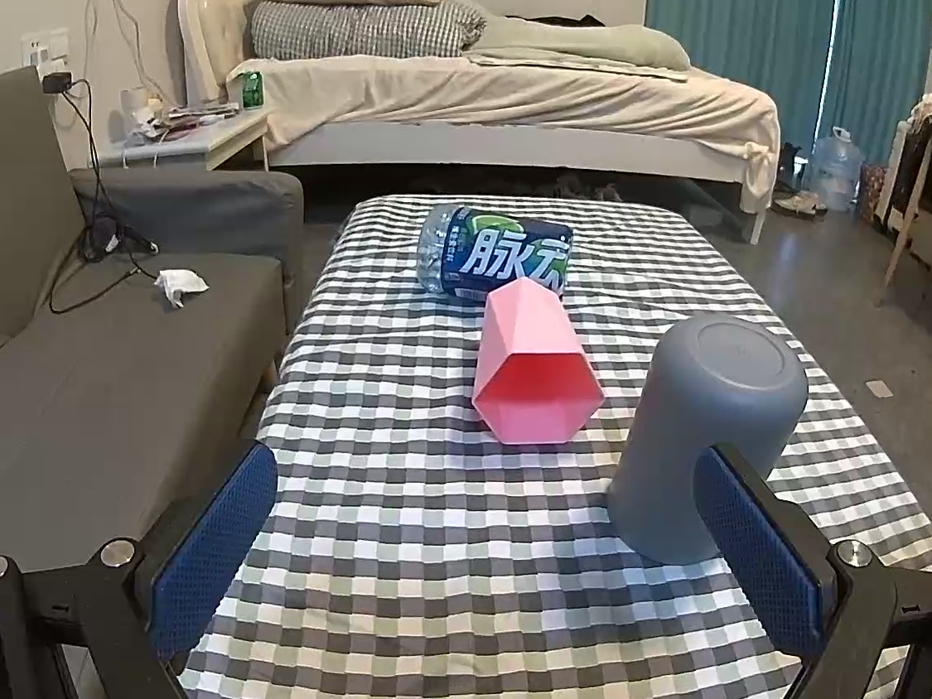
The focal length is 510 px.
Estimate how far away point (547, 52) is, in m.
1.88
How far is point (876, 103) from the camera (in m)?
2.57
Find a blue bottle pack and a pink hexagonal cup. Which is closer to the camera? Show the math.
Blue bottle pack: pixel (472, 251), depth: about 36.5 cm
Pink hexagonal cup: pixel (537, 389), depth: about 25.5 cm
Depths: 25.5 < 36.5
Closer to the camera: pink hexagonal cup
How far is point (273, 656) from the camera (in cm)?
15.5
